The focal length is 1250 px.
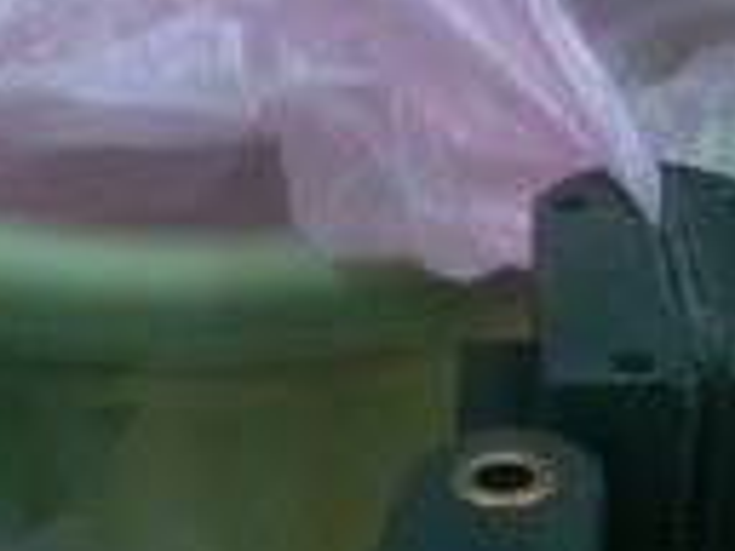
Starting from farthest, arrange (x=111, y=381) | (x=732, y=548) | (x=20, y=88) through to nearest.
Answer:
(x=111, y=381) > (x=20, y=88) > (x=732, y=548)

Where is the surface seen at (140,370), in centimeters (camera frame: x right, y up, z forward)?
(-2.5, -1.0, 14.6)

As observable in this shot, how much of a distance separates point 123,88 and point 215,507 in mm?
69

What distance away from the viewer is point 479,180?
11.6 cm

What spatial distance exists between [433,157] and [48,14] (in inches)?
1.79

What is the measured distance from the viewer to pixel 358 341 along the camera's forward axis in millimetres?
124

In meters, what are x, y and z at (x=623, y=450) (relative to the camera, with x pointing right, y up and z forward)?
(0.016, -0.011, 0.076)

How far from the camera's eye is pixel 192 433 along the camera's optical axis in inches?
6.24

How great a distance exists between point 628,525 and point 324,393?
0.07 metres

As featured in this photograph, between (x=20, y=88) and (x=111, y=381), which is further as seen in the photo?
(x=111, y=381)

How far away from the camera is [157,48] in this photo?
0.13 meters

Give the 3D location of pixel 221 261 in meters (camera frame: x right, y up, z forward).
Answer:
(-0.012, 0.001, 0.113)

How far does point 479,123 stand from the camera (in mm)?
115

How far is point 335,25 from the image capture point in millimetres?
121

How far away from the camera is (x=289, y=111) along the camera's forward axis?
0.12 metres

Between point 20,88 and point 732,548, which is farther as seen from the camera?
point 20,88

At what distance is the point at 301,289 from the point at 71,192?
37mm

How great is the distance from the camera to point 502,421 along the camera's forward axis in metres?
0.08

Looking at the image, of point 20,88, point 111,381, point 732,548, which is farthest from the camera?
point 111,381

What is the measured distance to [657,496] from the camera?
7.7 cm

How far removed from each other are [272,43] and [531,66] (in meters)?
0.03

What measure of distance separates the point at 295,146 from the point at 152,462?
0.06 meters
